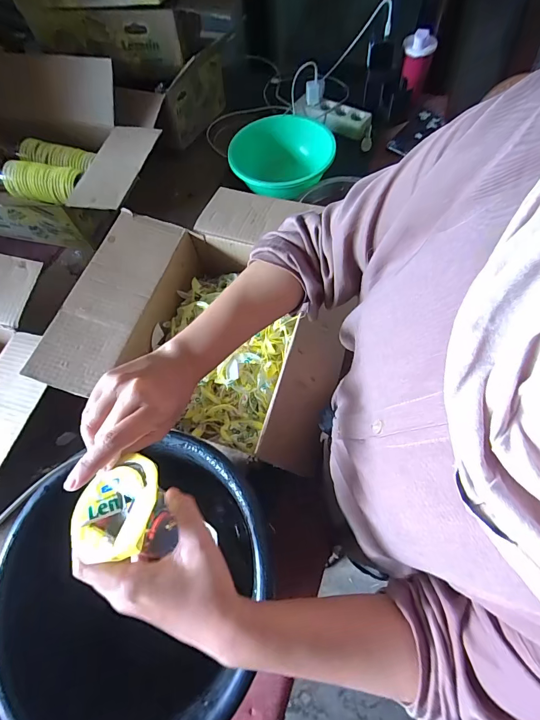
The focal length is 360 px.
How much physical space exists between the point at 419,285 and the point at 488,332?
2.68 inches

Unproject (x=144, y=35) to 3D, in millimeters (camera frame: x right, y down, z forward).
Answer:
(-277, -715, 796)

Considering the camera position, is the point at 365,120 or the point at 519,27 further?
the point at 519,27

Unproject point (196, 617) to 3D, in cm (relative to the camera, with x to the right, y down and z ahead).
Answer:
(-5.0, 17.6, 24.7)

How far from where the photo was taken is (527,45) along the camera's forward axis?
1.205m

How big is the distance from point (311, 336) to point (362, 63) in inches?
36.24

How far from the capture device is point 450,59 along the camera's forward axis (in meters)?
1.210

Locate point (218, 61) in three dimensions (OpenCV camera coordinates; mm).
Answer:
(-131, -760, 918)

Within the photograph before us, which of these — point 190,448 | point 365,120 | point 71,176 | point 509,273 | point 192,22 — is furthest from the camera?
point 365,120

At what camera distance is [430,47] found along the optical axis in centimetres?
87.0

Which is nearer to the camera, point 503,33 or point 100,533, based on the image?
point 100,533

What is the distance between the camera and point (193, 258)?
657mm

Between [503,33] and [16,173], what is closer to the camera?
[16,173]

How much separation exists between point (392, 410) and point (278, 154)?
2.544ft

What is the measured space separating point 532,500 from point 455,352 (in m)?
0.081

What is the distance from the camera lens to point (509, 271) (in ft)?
0.612

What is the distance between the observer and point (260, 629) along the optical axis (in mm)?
248

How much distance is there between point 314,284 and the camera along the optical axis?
0.360 m

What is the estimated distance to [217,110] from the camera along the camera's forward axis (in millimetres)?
994

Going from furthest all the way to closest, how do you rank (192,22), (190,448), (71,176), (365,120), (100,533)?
(365,120), (192,22), (71,176), (190,448), (100,533)

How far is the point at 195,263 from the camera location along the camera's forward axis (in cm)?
66.6

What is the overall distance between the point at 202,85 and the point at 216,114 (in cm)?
9.1

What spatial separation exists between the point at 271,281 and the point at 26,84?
0.886 m
